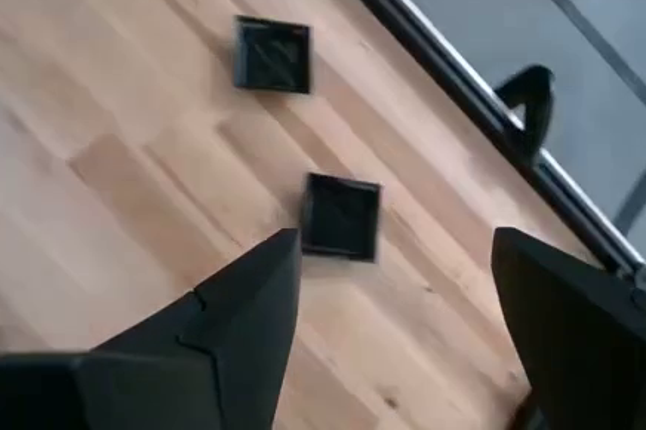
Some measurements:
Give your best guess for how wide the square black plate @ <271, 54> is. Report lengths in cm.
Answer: 5.9 cm
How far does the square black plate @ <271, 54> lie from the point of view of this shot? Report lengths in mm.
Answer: 387 mm
